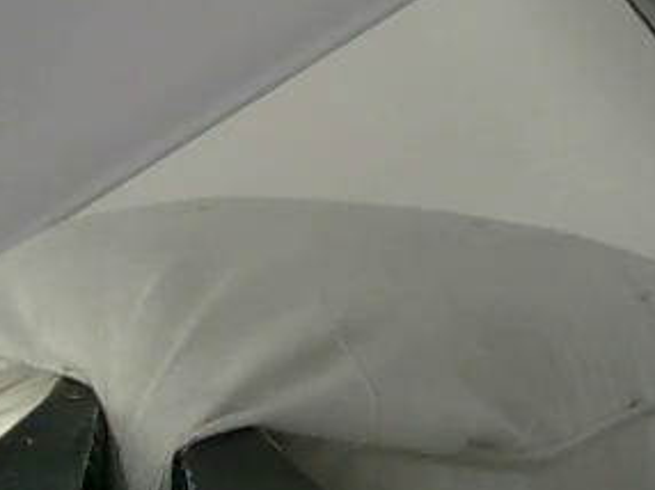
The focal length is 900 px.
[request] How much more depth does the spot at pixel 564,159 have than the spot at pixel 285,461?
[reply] 575 millimeters
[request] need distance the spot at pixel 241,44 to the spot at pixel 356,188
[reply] 223 millimeters
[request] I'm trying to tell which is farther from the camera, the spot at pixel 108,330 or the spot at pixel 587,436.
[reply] the spot at pixel 587,436
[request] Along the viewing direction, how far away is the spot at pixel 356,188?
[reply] 759 millimeters
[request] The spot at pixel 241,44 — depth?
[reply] 883 millimeters
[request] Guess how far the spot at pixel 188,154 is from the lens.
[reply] 917 millimeters
